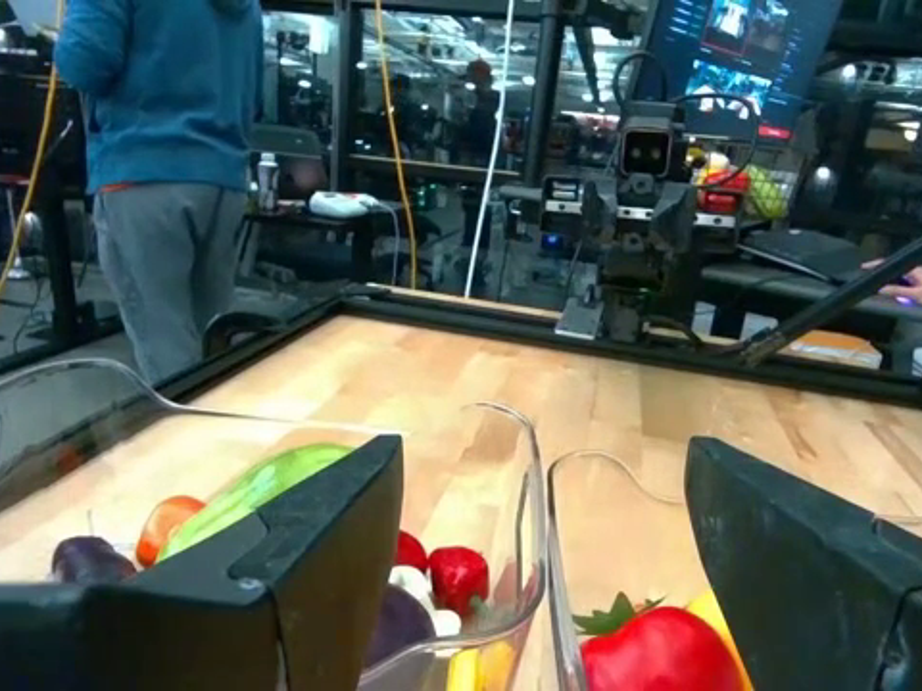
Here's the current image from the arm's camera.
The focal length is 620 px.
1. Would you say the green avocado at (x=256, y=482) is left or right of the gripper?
left
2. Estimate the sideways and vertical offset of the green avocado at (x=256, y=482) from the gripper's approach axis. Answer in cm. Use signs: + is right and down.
[-11.5, 9.1]
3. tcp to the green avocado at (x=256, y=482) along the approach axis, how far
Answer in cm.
13.9
